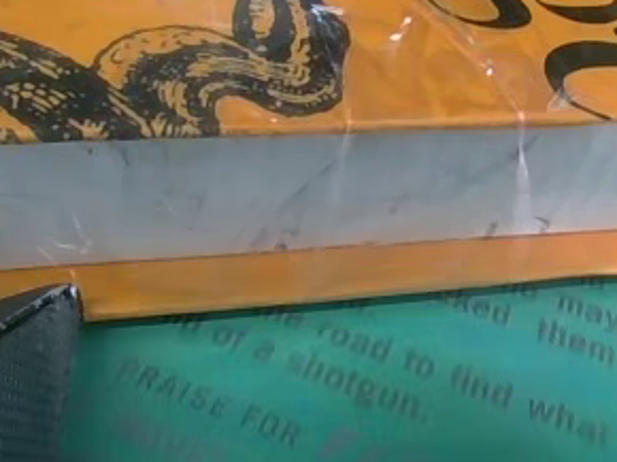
> How far is the surface at (x=271, y=375) away from the surface at (x=109, y=363)?
21 mm
> Work out how far the surface at (x=271, y=375) is from the camera's viewpoint.
113 mm
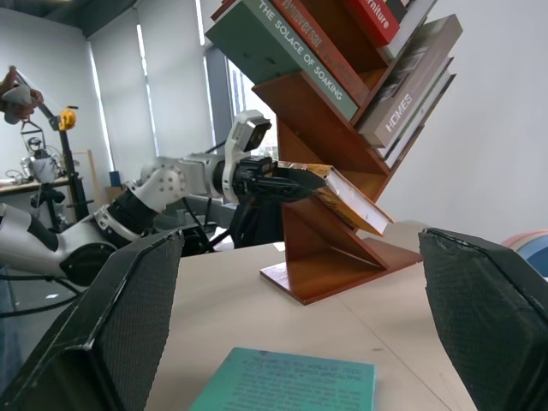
> How far is the surface at (x=386, y=92) away from the surface at (x=235, y=127)?
212 mm
> Work out how far the surface at (x=386, y=92) is from the camera's viewpoint.
455 mm
